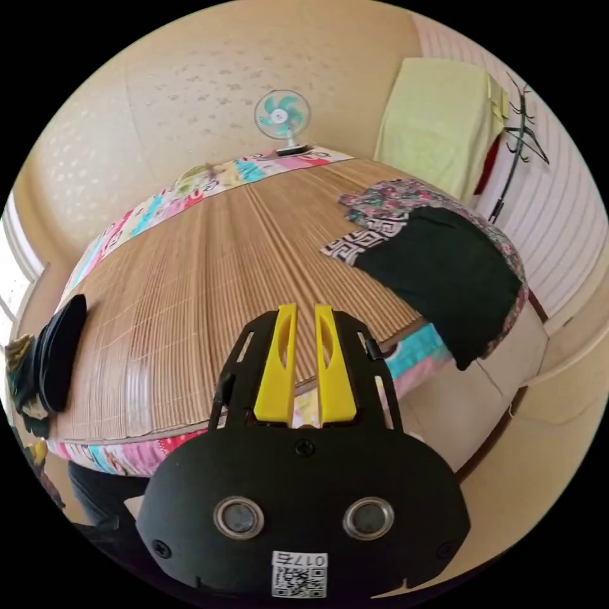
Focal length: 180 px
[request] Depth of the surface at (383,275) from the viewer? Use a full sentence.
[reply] The photo places the surface at (383,275) at a depth of 28.6 centimetres.
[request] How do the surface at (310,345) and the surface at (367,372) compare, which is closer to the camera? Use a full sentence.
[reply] Of the surface at (367,372) and the surface at (310,345), the one nearer the lens is the surface at (367,372).
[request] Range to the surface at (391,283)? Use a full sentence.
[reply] Seen from the camera, the surface at (391,283) lies at a depth of 27.6 centimetres.
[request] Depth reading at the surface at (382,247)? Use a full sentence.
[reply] The depth at the surface at (382,247) is 31.1 centimetres.
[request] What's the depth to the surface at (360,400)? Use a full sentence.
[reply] The surface at (360,400) lies at roughly 6.3 centimetres from the camera.
